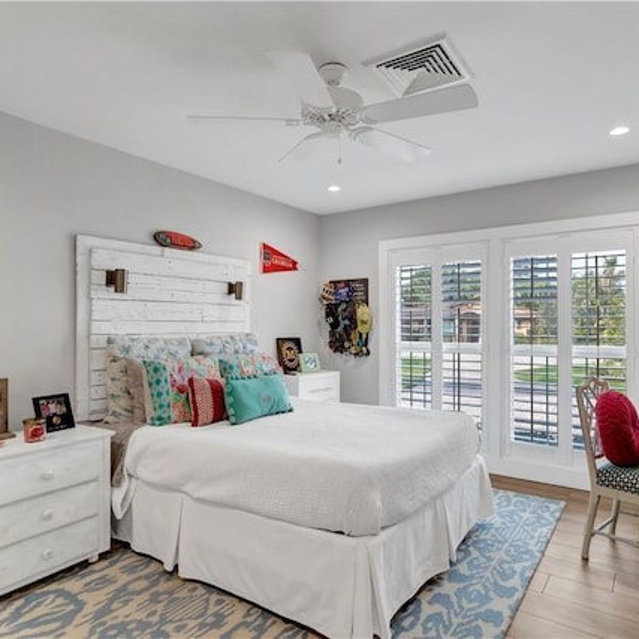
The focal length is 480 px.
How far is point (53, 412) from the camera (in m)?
2.861
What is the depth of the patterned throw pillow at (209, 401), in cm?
301.4
